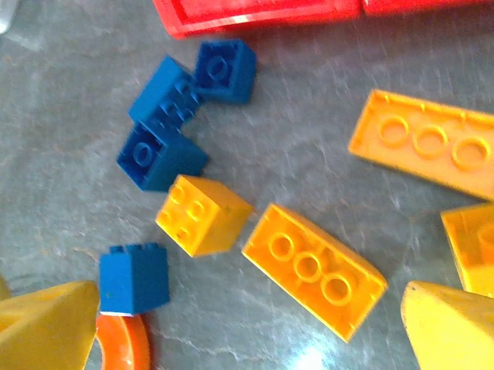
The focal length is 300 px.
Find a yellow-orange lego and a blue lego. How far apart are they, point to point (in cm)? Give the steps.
Yellow-orange lego: pixel (318, 270), depth ~ 14.6 cm
Blue lego: pixel (133, 270), depth ~ 18.8 cm
Difference across the image ~ 10.7 cm
Depth difference = 18.8 - 14.6 = 4.2 cm
Straight-line distance = sqrt(difference across the image**2 + depth difference**2) = sqrt(10.7**2 + 4.2**2) = 11.5 cm
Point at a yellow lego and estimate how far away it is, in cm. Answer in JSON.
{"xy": [203, 215], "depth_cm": 15.3}
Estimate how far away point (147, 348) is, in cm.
20.8
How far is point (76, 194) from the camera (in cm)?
27.5
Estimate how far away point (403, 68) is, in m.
0.152
